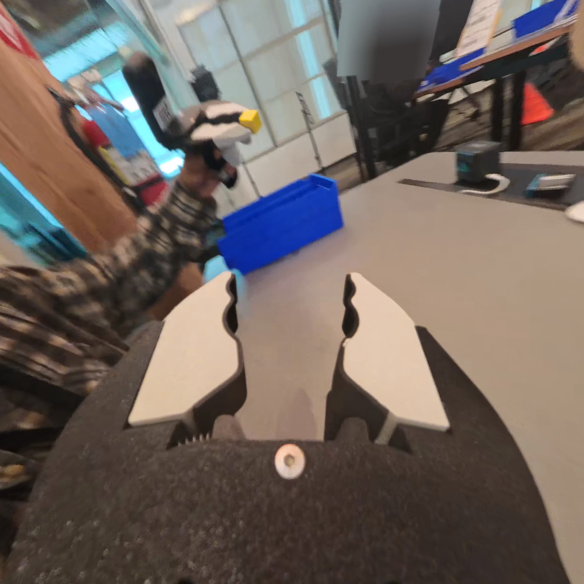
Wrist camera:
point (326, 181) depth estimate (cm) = 56.4
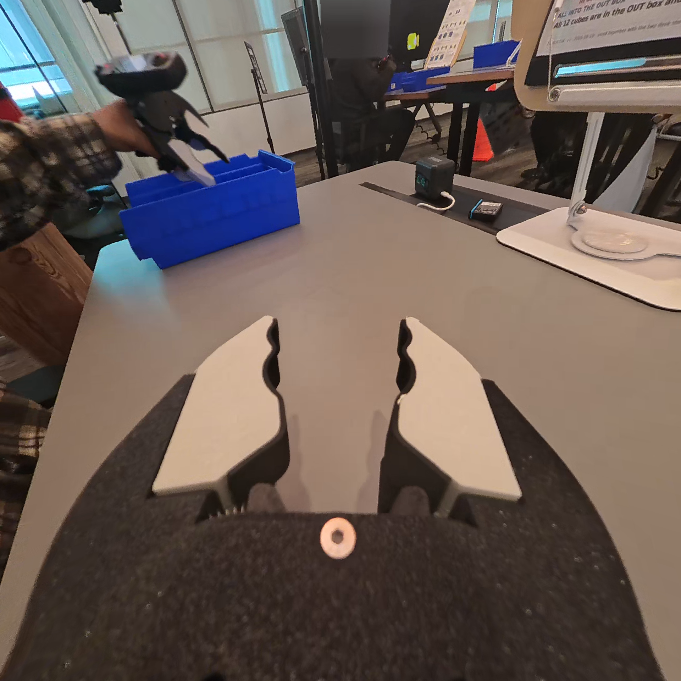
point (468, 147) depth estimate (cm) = 216.9
